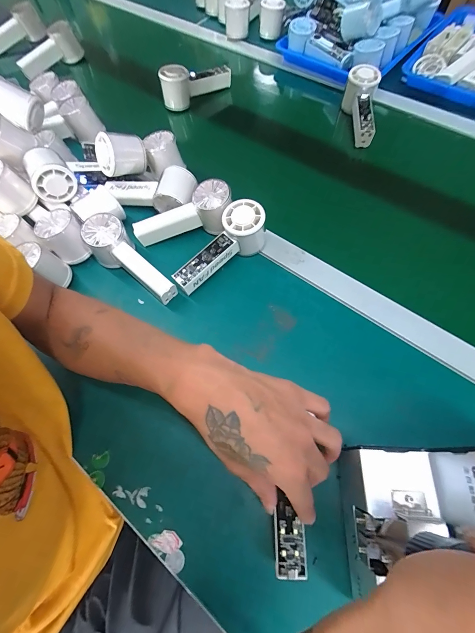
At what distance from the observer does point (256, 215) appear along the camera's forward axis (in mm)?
377

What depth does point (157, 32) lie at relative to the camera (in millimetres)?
873

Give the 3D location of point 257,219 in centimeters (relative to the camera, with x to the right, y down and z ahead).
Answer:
(2.6, -12.6, 37.6)

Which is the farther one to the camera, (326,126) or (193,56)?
(193,56)

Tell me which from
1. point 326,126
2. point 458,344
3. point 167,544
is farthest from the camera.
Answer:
point 326,126

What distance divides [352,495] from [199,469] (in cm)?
15.5

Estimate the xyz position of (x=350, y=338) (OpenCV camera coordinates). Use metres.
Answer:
(0.146, 0.029, 0.374)

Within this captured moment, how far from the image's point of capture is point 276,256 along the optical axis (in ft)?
1.401

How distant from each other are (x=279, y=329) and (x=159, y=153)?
33.5 centimetres

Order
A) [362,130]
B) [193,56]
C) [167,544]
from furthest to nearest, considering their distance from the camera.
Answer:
[193,56] > [362,130] > [167,544]

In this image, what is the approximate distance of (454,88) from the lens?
0.558 m

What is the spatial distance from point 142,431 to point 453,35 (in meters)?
0.956

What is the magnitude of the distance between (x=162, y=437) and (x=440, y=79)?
31.46 inches

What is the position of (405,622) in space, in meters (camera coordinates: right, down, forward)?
(0.062, 0.113, 0.107)

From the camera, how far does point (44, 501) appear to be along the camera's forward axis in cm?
28.3

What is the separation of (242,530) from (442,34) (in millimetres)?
984

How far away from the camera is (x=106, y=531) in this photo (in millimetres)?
367

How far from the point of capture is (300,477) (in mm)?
213

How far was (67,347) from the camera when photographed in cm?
28.2

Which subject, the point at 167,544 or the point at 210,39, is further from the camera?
the point at 210,39

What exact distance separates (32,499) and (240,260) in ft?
1.158

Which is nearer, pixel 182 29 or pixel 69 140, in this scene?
pixel 69 140

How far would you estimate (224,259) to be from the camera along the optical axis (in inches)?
15.72
